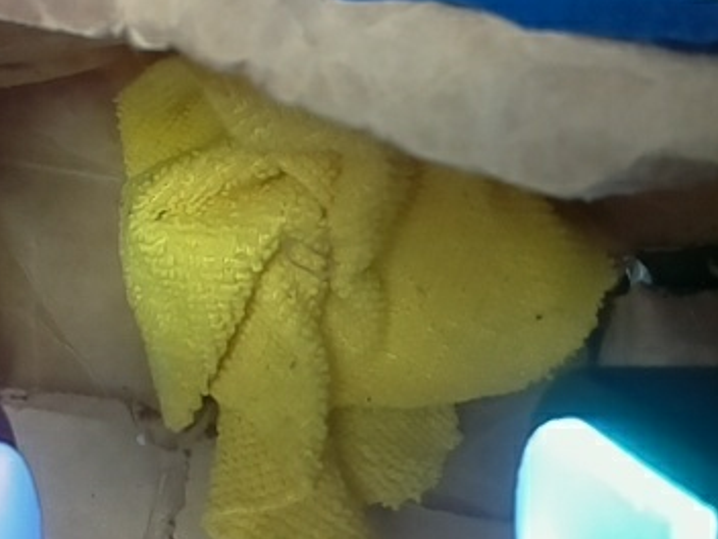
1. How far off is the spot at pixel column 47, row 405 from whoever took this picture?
Looks like 13.4 cm.
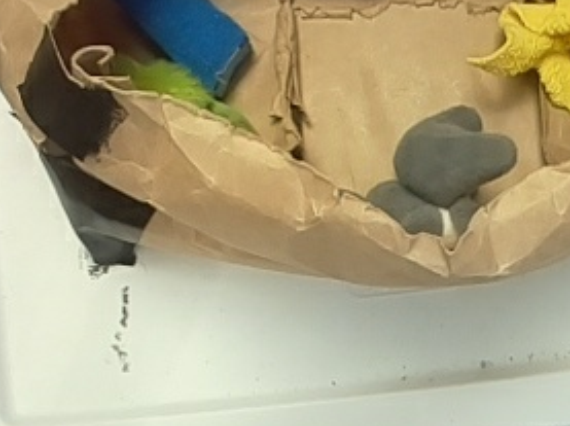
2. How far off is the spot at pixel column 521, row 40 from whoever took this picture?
Looks like 26.2 cm.
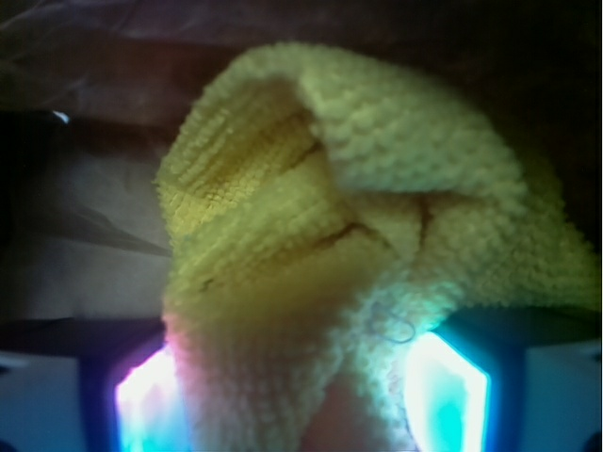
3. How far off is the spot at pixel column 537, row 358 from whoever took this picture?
Looks like 4.3 cm.
